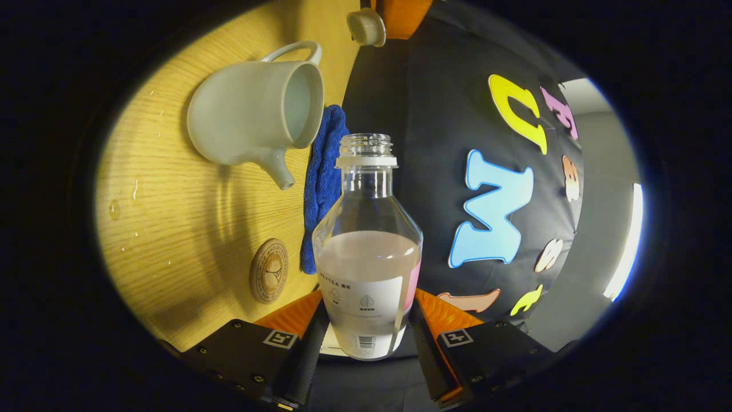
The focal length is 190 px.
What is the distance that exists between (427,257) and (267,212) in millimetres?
408

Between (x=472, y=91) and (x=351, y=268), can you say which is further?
(x=472, y=91)

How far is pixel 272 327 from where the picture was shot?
0.071 metres

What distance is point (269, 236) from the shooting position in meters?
0.197

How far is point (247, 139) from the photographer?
6.9 centimetres

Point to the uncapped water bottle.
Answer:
[366, 252]

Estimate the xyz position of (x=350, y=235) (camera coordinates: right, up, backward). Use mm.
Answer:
(-8, -12, -81)

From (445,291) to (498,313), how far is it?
16.87 inches

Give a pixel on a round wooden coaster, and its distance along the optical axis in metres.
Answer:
[269, 279], 0.187 metres

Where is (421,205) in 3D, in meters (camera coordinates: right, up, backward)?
(0.134, 0.016, -0.430)

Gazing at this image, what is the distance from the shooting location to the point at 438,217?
1.425 ft

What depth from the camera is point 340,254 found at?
0.077 m

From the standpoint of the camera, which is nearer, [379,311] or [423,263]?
[379,311]

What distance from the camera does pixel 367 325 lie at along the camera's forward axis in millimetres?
83

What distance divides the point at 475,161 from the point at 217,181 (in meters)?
0.518

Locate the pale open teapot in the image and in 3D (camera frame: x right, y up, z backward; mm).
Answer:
(257, 111), at (-49, 50, -57)

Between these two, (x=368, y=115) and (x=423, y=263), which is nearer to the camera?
(x=368, y=115)

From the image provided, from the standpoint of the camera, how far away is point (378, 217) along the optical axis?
0.280 ft

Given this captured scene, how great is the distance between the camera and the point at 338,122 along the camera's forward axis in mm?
281

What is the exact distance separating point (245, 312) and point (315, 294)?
11.0 cm
